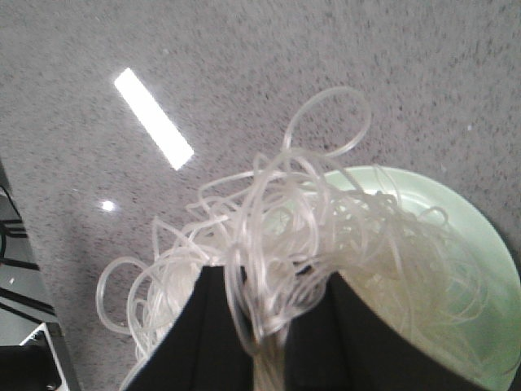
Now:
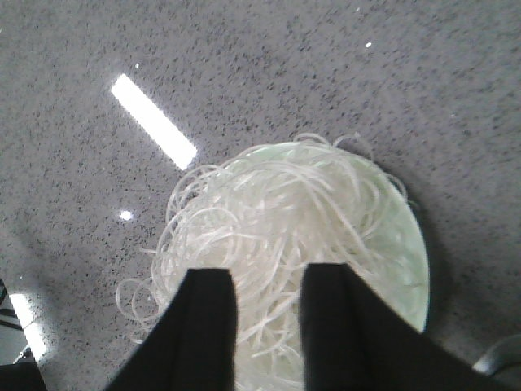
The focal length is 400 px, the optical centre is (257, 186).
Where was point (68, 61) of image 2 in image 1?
[134, 51]
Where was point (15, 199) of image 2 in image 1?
[59, 179]
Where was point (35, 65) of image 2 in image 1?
[95, 49]
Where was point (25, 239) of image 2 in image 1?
[68, 222]
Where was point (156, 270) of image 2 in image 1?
hidden
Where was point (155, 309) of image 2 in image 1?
hidden
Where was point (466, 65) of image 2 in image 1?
out of view
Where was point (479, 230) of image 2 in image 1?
out of view
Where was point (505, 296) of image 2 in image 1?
out of view
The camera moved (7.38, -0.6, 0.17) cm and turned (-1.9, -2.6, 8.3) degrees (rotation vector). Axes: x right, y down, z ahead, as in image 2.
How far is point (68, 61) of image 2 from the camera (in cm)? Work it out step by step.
Match in image 1: (134, 51)
Lens distortion: small
With the camera's turn undone = (134, 51) rotated by (1.9, 2.6, -8.3) degrees = (133, 56)
Parallax in x = 133 - 68 = 65 px
Pixels from centre = 133 - 257 = -124 px
Depth = (focal length * move right - pixels from centre * move ahead) / parallax = (400 * 7.38 - (-124) * 0.17) / 65 = (2952 - (-21.08)) / 65 = 2973.08 / 65 = 45.7 cm
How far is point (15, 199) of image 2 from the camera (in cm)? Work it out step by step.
Match in image 1: (59, 179)
Lens distortion: small
With the camera's turn undone = (59, 179) rotated by (1.9, 2.6, -8.3) degrees = (81, 193)
Parallax in x = 81 - 15 = 66 px
Pixels from centre = 81 - 257 = -176 px
Depth = (focal length * move right - pixels from centre * move ahead) / parallax = (400 * 7.38 - (-176) * 0.17) / 66 = (2952 - (-29.92)) / 66 = 2981.92 / 66 = 45.2 cm
